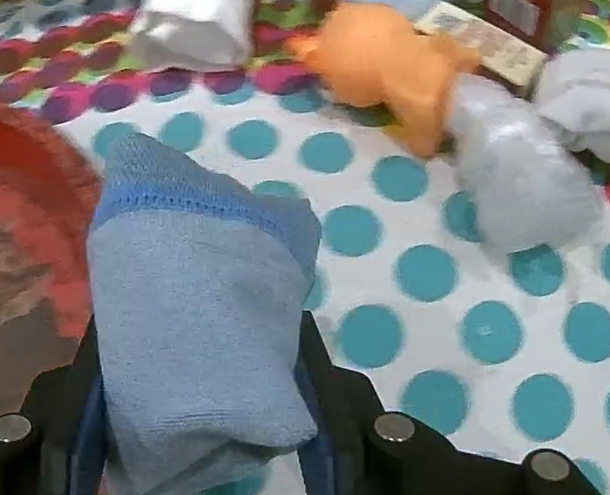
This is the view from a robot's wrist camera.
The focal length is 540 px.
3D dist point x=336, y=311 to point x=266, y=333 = 10.2 centimeters
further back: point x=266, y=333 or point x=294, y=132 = Point x=294, y=132
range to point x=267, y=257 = 10.8 centimeters
